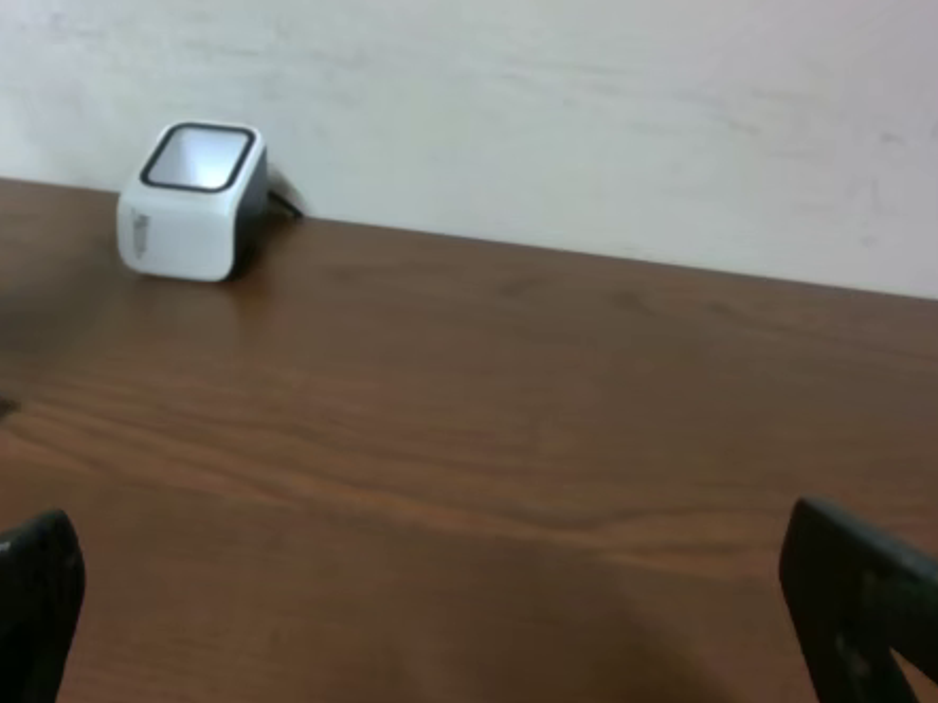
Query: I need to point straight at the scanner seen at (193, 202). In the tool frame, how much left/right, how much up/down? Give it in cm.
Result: Move the gripper 15.6 cm left and 4.8 cm down.
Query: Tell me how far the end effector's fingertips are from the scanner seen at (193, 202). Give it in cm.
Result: It's 41.4 cm.
